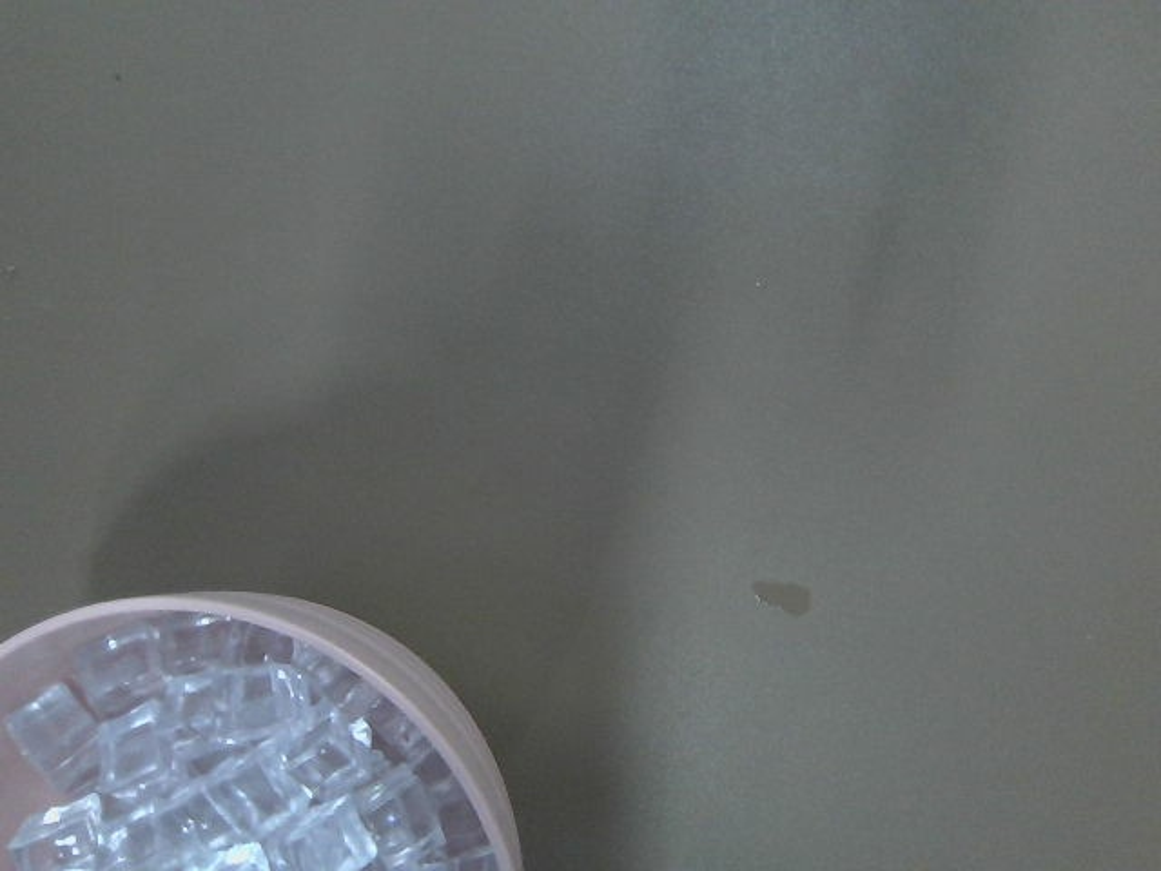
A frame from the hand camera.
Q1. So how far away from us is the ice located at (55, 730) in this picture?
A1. In this image, the depth of the ice located at (55, 730) is roughly 282 millimetres.

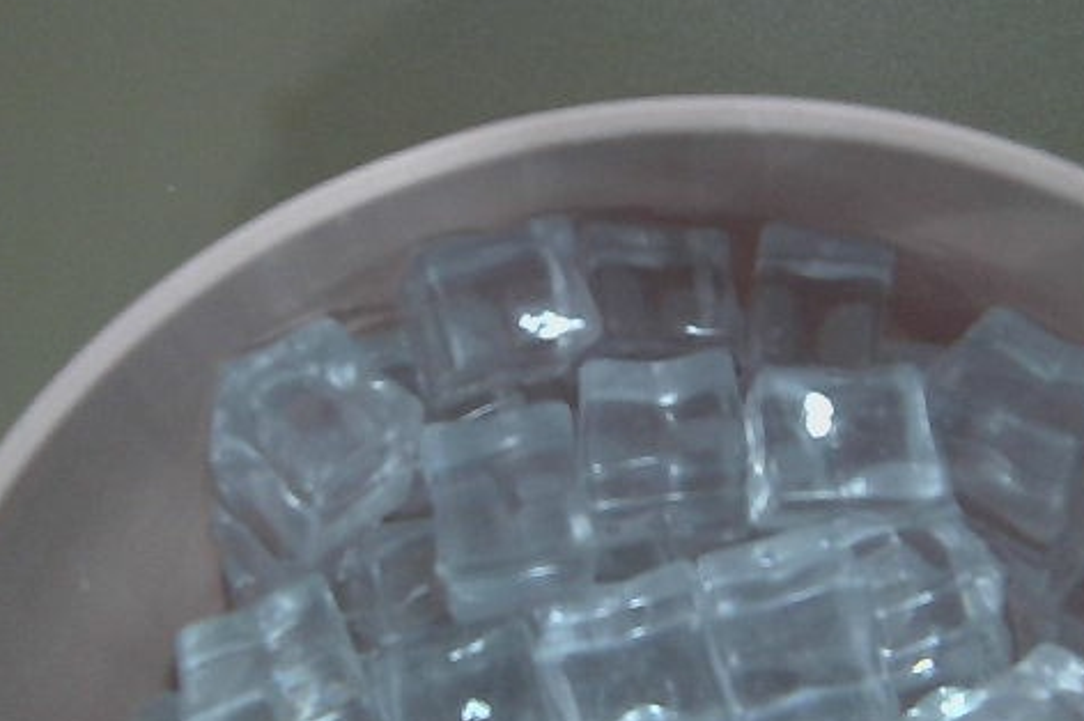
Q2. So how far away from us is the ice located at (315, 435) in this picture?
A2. In this image, the depth of the ice located at (315, 435) is roughly 154 millimetres.

